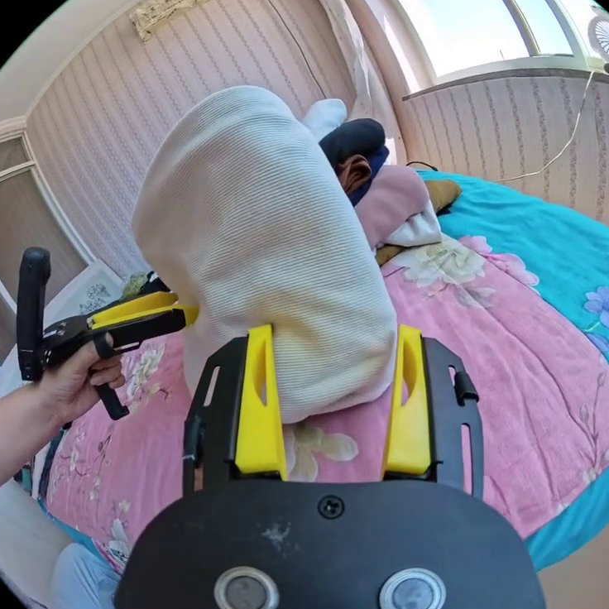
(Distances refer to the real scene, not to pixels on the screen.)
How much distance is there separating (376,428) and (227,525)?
0.594 ft

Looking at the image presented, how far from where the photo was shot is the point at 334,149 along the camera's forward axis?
0.307m

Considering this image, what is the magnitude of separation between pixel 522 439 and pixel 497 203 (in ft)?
1.532

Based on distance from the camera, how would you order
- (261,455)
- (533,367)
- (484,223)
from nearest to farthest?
(261,455)
(533,367)
(484,223)

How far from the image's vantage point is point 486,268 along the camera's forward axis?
0.276 metres

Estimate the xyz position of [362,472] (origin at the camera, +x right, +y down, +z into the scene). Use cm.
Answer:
(4.6, 14.1, 15.9)

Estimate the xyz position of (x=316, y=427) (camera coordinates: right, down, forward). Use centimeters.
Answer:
(1.0, 12.4, 21.5)

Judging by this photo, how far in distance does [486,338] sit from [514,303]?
7.3cm

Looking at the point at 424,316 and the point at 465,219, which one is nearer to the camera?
the point at 424,316

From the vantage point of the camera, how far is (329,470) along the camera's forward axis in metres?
0.175

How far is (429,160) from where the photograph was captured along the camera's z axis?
1309 mm

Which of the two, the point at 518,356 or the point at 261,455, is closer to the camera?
the point at 261,455

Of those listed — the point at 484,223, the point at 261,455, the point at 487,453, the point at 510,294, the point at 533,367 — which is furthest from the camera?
the point at 484,223

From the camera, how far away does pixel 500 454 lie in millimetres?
119

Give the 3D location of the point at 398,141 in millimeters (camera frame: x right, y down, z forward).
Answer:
(668, -1247, 1436)

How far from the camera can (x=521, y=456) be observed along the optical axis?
107 millimetres

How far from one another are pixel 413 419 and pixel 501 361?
200 mm

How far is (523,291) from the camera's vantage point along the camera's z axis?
21.8 centimetres

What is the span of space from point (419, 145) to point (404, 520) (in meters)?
1.918

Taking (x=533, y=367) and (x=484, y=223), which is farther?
(x=484, y=223)

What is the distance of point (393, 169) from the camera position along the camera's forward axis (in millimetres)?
353

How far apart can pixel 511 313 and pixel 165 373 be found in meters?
0.632

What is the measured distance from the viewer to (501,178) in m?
0.831
